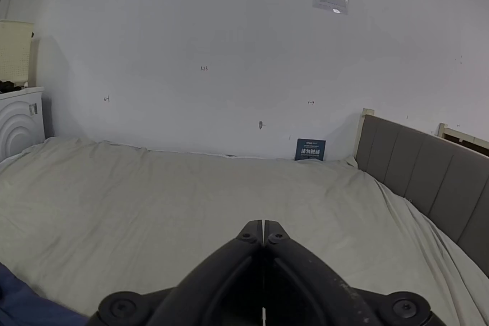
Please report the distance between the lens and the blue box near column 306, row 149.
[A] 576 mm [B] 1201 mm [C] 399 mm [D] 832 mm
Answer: B
